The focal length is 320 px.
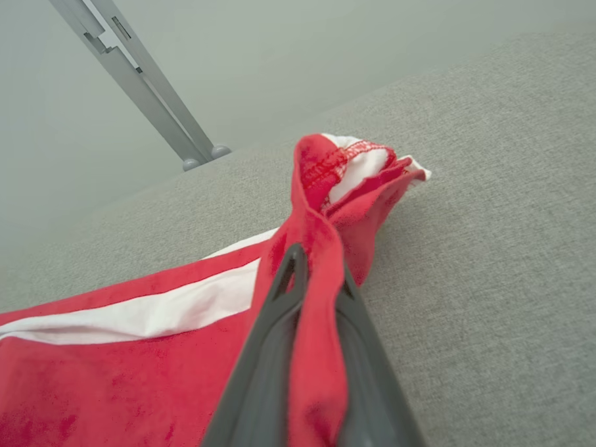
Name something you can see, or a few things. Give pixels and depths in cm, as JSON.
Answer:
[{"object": "garment", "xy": [110, 358], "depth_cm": 17.3}]

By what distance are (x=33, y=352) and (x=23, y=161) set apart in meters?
0.661

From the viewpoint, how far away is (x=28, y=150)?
631 millimetres

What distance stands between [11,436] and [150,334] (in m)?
0.076

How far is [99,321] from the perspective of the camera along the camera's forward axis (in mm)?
182

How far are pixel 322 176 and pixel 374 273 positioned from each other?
0.256 ft

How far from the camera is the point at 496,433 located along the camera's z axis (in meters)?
0.119

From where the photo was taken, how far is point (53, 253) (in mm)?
353

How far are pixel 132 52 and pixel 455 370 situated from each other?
626 mm

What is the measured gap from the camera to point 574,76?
228 mm

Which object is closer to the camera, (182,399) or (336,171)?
(336,171)

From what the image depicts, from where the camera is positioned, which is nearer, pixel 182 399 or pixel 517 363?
pixel 517 363

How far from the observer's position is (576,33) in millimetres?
268

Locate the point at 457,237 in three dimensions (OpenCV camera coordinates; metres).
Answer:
(0.087, 0.008, 0.176)

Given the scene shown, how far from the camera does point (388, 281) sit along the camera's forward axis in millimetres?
175

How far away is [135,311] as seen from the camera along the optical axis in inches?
7.25

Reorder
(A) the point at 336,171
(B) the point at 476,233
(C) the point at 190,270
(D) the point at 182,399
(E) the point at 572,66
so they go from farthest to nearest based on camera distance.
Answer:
1. (E) the point at 572,66
2. (C) the point at 190,270
3. (B) the point at 476,233
4. (D) the point at 182,399
5. (A) the point at 336,171

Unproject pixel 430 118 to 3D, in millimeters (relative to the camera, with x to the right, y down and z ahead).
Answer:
(104, -83, 255)
